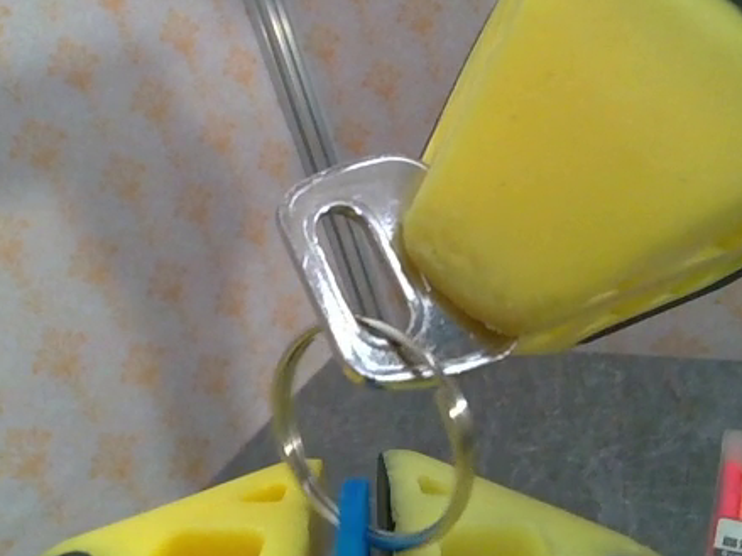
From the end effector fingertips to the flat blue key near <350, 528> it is 2.5 centimeters.
